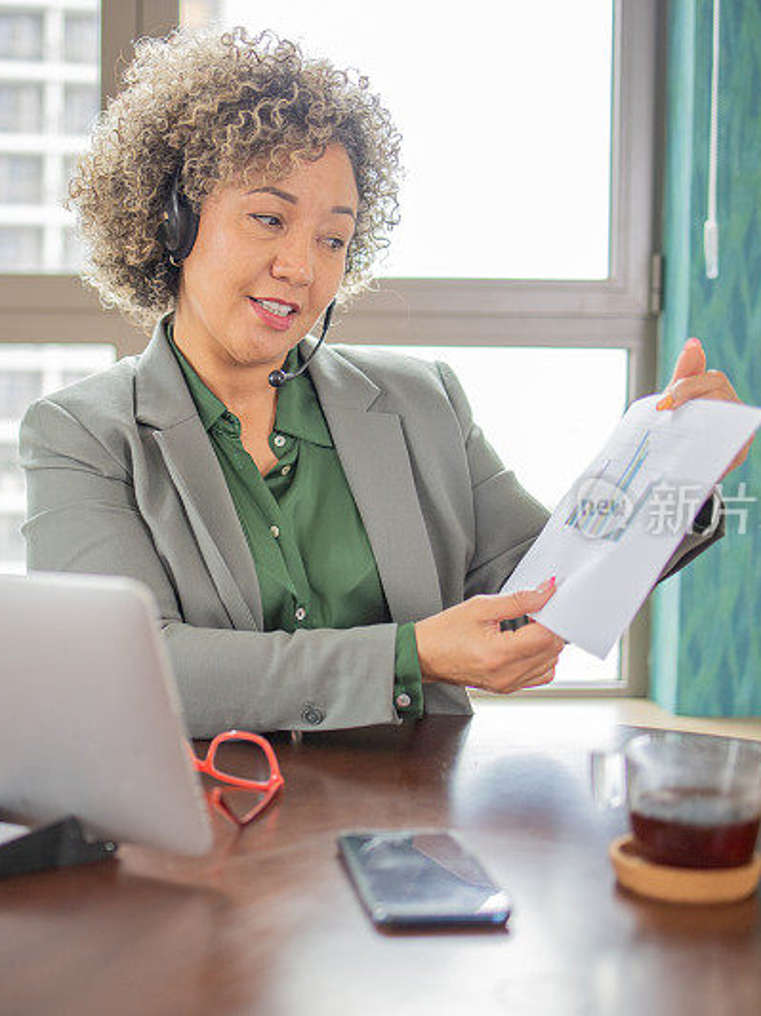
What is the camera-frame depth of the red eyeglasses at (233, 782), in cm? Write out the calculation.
Edges: (222, 732), (258, 819)
Real span across the line of sight ≈ 8.2 cm
Span in the image = √((258 - 222)² + (819 - 732)²) = 94 px
Focal length ≈ 1270 px
Depth = focal length · real span / span in the image = 1270 · 8.2 / 94 = 110.8 cm
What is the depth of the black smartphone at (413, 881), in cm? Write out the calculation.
Edges: (351, 885), (501, 885)
Real span across the line of sight ≈ 10.3 cm
Span in the image = 501 - 351 = 150 px
Depth = focal length · real span / span in the image = 1270 · 10.3 / 150 = 87.2 cm
